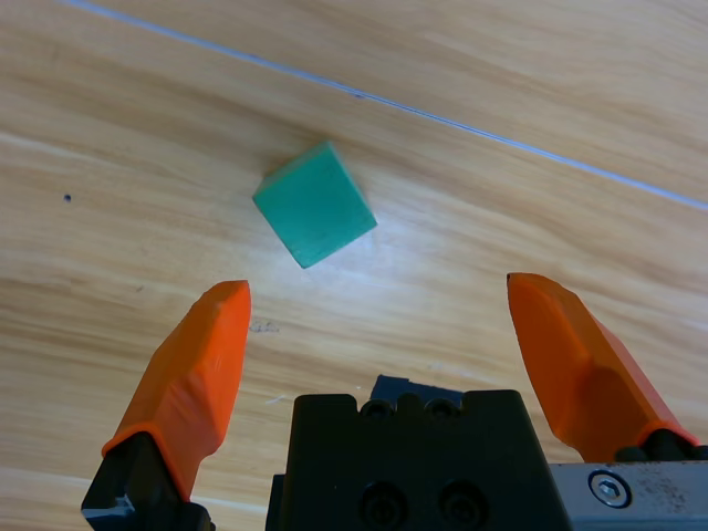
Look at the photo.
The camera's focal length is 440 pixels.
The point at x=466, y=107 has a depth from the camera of 21 centimeters.
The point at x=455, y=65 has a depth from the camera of 21 centimeters.
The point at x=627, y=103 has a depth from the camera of 22 centimeters.
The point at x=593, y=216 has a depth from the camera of 24 centimeters.
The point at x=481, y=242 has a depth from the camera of 24 centimeters.
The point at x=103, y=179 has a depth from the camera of 22 centimeters.
